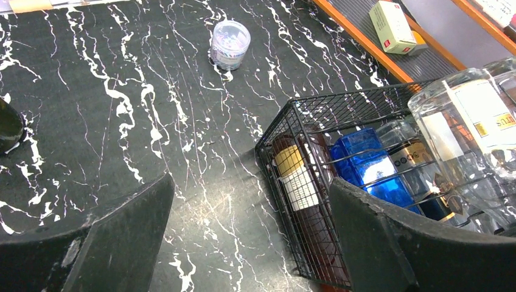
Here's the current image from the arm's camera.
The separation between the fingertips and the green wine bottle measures 334 mm.
